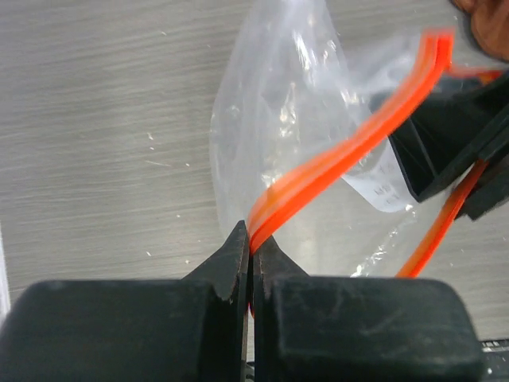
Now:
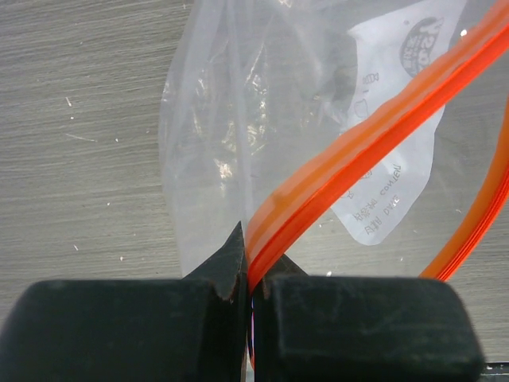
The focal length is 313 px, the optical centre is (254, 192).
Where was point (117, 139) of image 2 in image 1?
[187, 164]
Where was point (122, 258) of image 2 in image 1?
[187, 261]
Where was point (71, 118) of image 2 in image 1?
[152, 148]
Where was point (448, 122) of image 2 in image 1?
hidden
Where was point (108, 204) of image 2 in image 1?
[178, 216]
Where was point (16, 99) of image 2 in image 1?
[108, 135]
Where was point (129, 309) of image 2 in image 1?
on the gripper
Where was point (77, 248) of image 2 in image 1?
[150, 254]
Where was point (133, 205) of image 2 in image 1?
[198, 216]
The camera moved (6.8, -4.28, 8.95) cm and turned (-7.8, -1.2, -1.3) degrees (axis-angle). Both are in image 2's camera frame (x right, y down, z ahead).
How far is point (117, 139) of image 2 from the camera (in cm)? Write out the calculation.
Match in image 1: (187, 164)
Lens distortion: small
Corrected for the turn = (187, 164) rotated by (7.8, 1.2, 1.3) degrees = (194, 119)
Shift in x = 194 - 117 = 77 px
Pixels from centre = 194 - 254 = -60 px
Depth = (focal length * move right - pixels from centre * move ahead) / shift = (313 * 6.8 - (-60) * 8.95) / 77 = (2128.4 - (-537)) / 77 = 2665.4 / 77 = 34.6 cm
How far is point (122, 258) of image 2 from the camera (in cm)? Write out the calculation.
Match in image 1: (187, 261)
Lens distortion: small
Corrected for the turn = (187, 261) rotated by (7.8, 1.2, 1.3) degrees = (194, 216)
Shift in x = 194 - 122 = 72 px
Pixels from centre = 194 - 254 = -60 px
Depth = (focal length * move right - pixels from centre * move ahead) / shift = (313 * 6.8 - (-60) * 8.95) / 72 = (2128.4 - (-537)) / 72 = 2665.4 / 72 = 37.0 cm
